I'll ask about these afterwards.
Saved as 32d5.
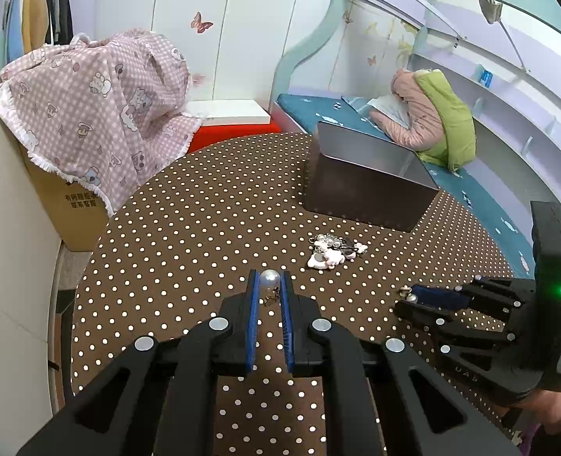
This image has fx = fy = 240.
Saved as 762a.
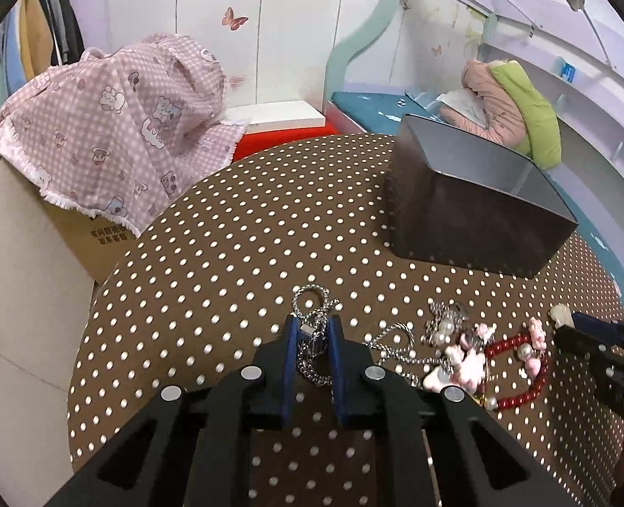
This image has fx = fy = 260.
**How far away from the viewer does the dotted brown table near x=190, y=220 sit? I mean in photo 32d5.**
about 0.216 m

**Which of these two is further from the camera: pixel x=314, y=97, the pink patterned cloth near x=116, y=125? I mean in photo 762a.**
pixel x=314, y=97

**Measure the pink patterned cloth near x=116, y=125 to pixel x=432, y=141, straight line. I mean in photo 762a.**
about 0.628 m

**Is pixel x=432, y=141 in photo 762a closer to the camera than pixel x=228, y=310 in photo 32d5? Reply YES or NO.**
NO

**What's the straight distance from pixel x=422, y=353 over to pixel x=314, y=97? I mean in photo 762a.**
about 1.479 m

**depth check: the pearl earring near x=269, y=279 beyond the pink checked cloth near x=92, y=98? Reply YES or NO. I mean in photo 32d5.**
NO

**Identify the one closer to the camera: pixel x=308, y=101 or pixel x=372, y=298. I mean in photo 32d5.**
pixel x=372, y=298

